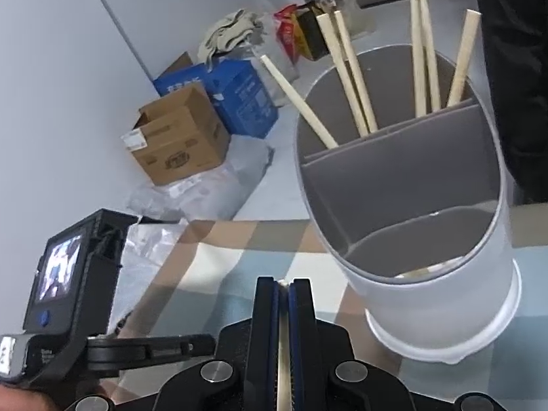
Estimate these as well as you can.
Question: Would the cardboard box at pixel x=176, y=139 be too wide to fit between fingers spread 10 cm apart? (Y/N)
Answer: Y

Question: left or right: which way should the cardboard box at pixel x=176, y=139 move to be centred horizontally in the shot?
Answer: right

